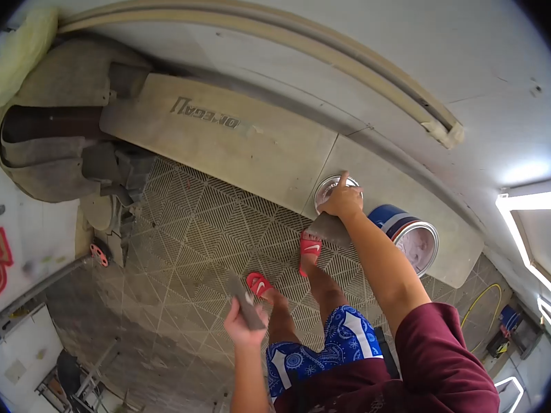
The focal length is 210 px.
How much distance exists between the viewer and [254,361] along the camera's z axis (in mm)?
365

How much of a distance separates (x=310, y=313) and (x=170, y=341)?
131.4 cm

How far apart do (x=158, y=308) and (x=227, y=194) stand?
1.128 m

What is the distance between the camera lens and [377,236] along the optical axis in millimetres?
354

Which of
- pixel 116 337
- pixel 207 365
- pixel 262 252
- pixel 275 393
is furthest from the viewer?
pixel 116 337

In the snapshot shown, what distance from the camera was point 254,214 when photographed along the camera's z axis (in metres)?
1.099

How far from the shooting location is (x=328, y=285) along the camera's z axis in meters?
0.732

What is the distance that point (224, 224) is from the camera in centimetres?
113.0

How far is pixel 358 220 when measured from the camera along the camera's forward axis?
1.301ft

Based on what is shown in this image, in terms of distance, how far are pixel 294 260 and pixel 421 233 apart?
740mm

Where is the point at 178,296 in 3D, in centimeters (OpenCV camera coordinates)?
(-67.6, 62.4, 127.0)

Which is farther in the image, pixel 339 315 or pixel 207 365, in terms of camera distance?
pixel 207 365

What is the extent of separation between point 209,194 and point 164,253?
53.0cm

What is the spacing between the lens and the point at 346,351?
1.429ft

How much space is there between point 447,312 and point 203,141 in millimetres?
706

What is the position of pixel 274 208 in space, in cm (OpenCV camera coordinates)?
(-0.7, 0.9, 108.3)

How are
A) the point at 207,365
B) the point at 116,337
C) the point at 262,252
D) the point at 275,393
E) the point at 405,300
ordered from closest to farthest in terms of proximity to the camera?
the point at 405,300 < the point at 275,393 < the point at 262,252 < the point at 207,365 < the point at 116,337

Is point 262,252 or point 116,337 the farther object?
point 116,337

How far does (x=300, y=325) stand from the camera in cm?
121.7

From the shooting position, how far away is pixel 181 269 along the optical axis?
122.0 cm

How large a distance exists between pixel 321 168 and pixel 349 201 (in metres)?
0.172

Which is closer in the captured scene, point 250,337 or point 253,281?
point 250,337

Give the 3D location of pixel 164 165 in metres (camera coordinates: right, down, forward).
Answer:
(-0.641, -0.243, 1.091)
